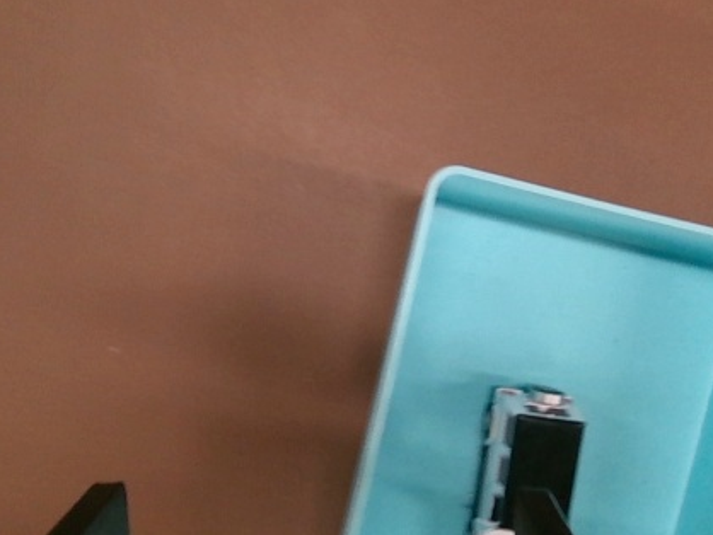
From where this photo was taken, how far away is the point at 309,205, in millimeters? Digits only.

421

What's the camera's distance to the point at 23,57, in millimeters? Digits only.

409

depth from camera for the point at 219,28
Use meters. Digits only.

0.412

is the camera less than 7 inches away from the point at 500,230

Nope

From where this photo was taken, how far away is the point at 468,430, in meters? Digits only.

0.434

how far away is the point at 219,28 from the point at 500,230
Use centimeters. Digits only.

21.9

